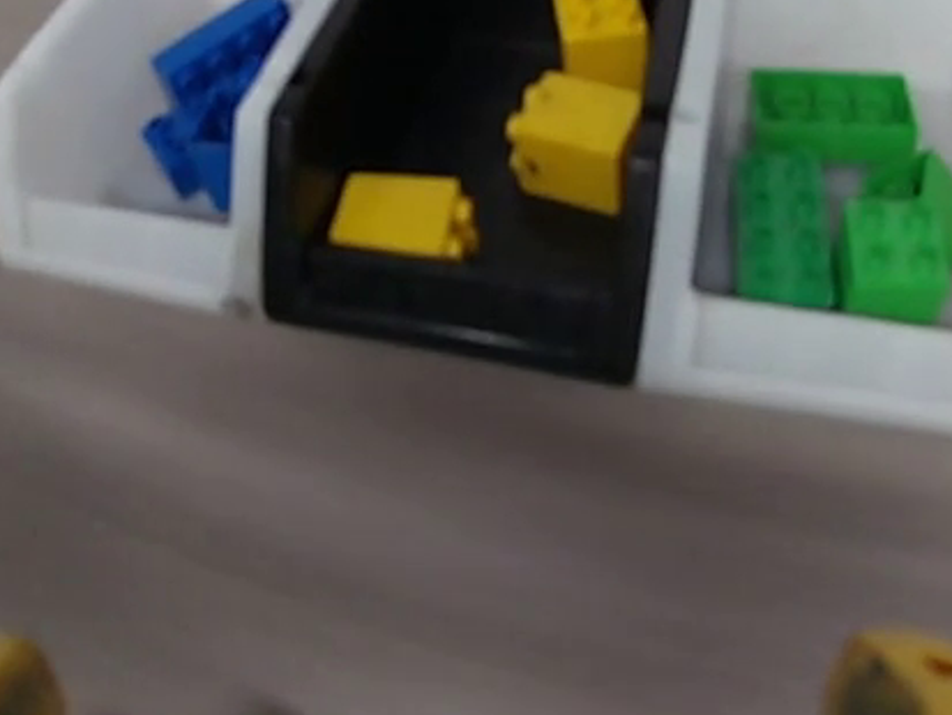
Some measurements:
<question>Is it the blocky yellow brick near (598, 12) or the yellow lego near (572, 123) that is farther from the gripper's fingertips?
[1] the blocky yellow brick
[2] the yellow lego</question>
<answer>1</answer>
<question>What horizontal direction, left or right, takes the black bin near (413, 74) to the blocky yellow brick near (598, 12) in this picture?
[1] right
[2] left</question>
<answer>1</answer>
